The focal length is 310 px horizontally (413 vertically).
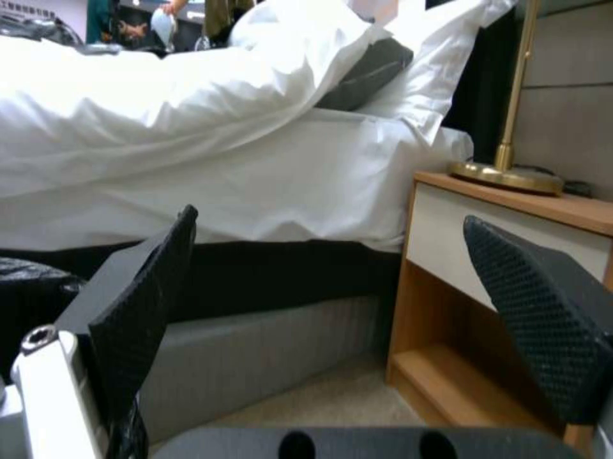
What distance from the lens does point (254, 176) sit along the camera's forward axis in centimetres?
54.3

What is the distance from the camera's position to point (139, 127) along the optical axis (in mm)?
429

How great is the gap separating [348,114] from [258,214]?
240mm

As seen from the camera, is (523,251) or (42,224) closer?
(523,251)

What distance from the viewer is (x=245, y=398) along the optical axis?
0.649m

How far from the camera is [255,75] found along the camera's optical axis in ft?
1.645

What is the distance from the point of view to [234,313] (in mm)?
608

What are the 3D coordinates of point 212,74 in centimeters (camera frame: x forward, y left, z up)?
(47.6, 14.3, 18.2)

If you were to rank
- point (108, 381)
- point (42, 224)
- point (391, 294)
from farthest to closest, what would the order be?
point (391, 294) > point (42, 224) > point (108, 381)

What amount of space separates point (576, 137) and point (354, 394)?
0.637 meters

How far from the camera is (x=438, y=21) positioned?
0.734 meters

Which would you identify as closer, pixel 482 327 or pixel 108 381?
pixel 108 381

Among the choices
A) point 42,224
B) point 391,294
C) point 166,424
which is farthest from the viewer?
point 391,294

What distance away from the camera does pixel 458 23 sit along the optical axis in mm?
716

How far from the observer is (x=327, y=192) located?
0.610m

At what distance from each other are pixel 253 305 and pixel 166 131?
0.974 feet

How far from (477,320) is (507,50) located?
0.519 meters

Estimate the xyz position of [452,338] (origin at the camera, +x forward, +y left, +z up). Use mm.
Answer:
(841, -403, -223)

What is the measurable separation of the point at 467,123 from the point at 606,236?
459 mm

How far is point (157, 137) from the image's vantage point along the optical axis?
442 millimetres

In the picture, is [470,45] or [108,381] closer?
[108,381]

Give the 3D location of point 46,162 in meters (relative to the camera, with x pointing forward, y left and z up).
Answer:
(0.399, 0.336, 0.067)

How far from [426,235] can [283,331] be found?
33.8 centimetres
